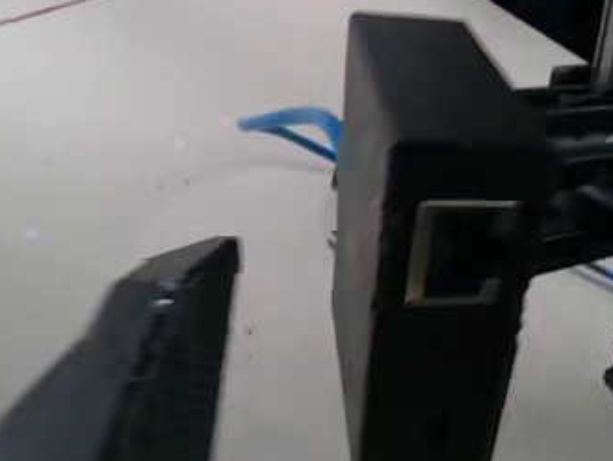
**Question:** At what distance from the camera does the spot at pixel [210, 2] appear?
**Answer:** 43.1 cm

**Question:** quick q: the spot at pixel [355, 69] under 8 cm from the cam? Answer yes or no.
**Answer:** no

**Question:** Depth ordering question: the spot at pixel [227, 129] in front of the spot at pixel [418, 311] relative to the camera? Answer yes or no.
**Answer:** no

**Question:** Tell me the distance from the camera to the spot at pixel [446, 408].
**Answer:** 10.7 cm

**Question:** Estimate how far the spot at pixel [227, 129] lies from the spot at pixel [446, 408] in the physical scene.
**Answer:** 25.6 cm

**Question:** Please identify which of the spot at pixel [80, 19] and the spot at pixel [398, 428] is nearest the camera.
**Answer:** the spot at pixel [398, 428]

